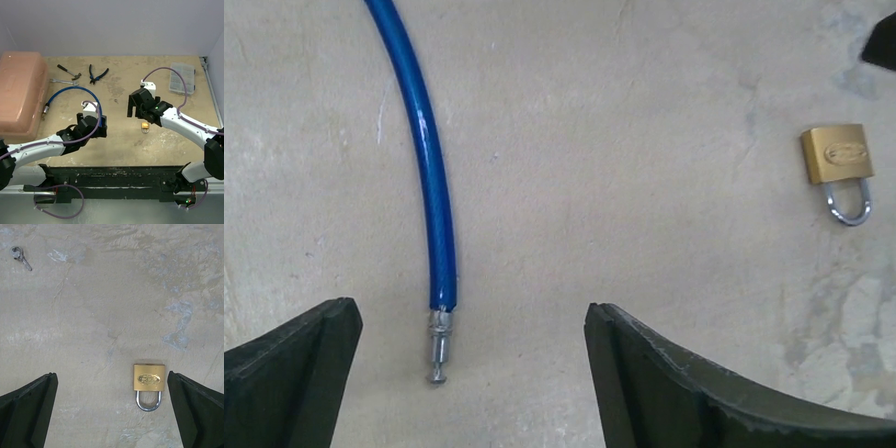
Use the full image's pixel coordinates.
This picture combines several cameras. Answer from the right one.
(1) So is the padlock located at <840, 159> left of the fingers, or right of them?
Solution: Right, as far as I can tell.
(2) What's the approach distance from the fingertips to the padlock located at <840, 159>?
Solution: Approximately 12.5 centimeters.
